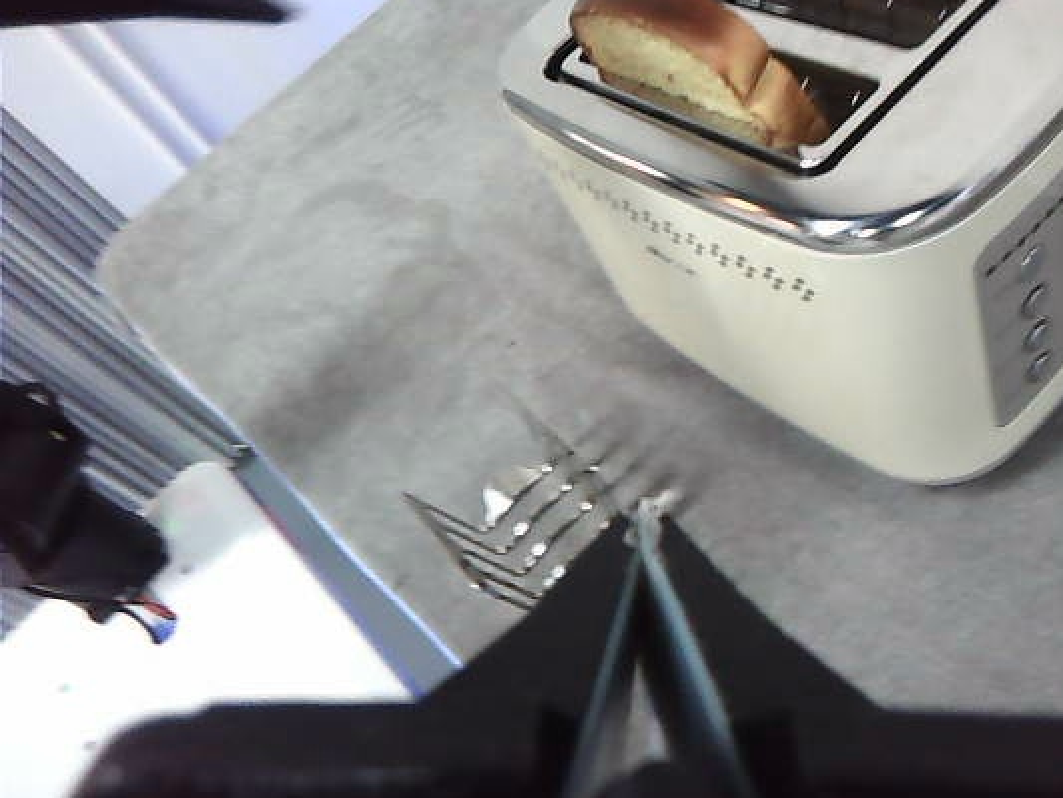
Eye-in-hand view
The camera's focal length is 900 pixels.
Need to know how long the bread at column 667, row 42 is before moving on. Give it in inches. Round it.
4 inches

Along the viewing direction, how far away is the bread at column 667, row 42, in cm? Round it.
30 centimeters

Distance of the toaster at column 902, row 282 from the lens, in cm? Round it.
29 centimeters

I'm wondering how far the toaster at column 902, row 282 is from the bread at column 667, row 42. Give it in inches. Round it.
4 inches

